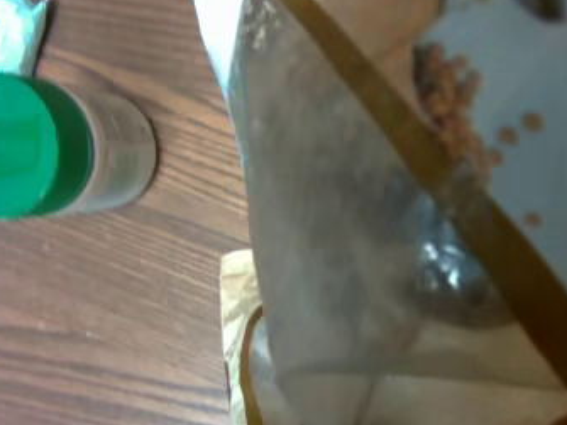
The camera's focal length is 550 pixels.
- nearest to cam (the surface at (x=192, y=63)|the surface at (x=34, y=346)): The surface at (x=192, y=63).
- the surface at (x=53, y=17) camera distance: 13.8 inches.
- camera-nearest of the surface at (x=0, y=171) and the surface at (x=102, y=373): The surface at (x=0, y=171).
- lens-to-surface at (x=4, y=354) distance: 15.1 inches.
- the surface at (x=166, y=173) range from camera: 13.2 inches.
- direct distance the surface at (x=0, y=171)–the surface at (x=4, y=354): 6.6 inches.
